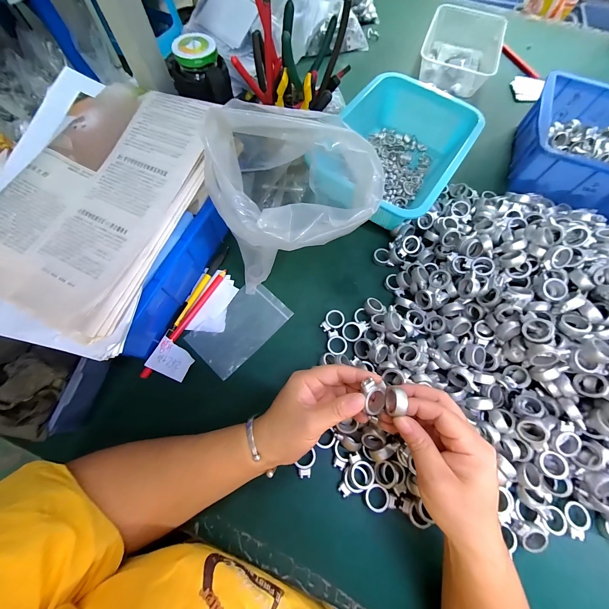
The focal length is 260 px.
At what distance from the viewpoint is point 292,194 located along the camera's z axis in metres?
0.39

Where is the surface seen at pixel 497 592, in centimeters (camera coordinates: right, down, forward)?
(14.2, 21.2, 19.3)

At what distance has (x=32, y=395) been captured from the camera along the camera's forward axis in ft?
0.88

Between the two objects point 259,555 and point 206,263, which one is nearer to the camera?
point 259,555

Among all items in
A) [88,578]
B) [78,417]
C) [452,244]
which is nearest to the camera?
[88,578]

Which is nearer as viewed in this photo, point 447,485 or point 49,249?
point 447,485

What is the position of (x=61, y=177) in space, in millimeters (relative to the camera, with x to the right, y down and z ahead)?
(-269, -140, 288)

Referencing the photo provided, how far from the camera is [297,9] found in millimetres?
386

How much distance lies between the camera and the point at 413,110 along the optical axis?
45.7 centimetres

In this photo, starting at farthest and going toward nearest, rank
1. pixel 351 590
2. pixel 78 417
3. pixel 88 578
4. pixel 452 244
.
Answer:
pixel 452 244 > pixel 78 417 > pixel 351 590 > pixel 88 578

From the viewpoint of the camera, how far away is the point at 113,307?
0.25m

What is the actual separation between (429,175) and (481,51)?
413mm

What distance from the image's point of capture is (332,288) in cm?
38.3

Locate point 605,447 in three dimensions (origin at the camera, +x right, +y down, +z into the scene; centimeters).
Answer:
(31.4, 14.9, 27.2)

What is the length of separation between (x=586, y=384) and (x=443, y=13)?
778mm

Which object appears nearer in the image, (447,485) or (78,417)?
(447,485)

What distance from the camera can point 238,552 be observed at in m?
0.27

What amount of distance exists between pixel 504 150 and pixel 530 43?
0.35m

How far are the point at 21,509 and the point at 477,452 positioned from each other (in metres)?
0.31

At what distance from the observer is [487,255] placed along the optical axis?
34.5 centimetres

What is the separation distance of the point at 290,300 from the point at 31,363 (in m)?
0.28

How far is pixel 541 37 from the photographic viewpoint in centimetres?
60.4

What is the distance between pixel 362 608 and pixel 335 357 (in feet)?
0.79
